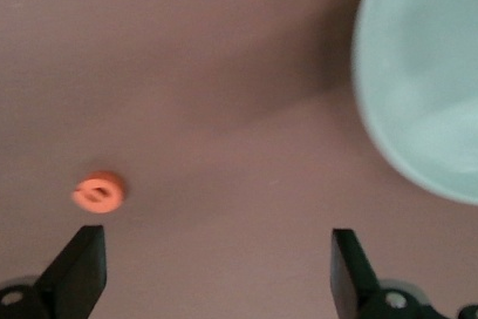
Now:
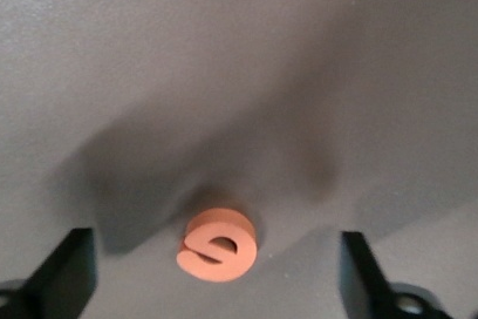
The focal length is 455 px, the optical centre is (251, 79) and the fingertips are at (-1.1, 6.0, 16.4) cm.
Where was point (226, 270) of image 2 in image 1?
[102, 206]
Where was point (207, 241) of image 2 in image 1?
[92, 188]
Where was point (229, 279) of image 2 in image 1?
[104, 211]
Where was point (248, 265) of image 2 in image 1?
[117, 206]
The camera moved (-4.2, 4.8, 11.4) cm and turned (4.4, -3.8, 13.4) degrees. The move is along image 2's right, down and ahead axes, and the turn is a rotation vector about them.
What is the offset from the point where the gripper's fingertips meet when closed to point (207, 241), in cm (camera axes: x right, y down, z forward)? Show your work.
In image 1: (92, 188)
Lens distortion: small
Without the rotation = (92, 188) rotated by (-4.4, 3.8, -13.4) degrees = (155, 254)
Disparity in x = 155 - 207 = -52 px
Pixels from centre = 155 - 251 = -96 px
Depth = (focal length * move right - pixels from centre * move ahead) / disparity = (455 * (-4.2) - (-96) * 11.4) / (-52) = (-1911 - (-1094.4)) / (-52) = -816.6 / (-52) = 15.7 cm
Right of the camera = (x - centre x) * depth / focal length = (207 - 251) * 15.7 / 455 = -1.5 cm
Down from the camera = (y - centre y) * depth / focal length = (241 - 79) * 15.7 / 455 = 5.6 cm
From the fingertips = (right, down, depth) - fingertips = (-1.5, 5.6, 15.7) - (-1.1, 6.0, 16.4) = (-0.4, -0.4, -0.7) cm
Between the fingers? yes
